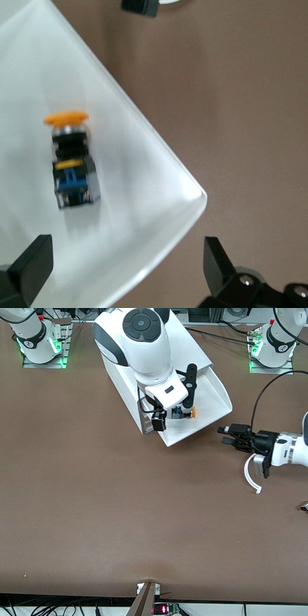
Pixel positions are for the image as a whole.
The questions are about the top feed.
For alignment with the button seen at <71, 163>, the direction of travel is left.
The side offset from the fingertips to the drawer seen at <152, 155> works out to 1.7 cm right.
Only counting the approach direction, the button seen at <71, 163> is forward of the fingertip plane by 5.0 cm.
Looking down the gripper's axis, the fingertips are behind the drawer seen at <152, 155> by 8.4 cm.
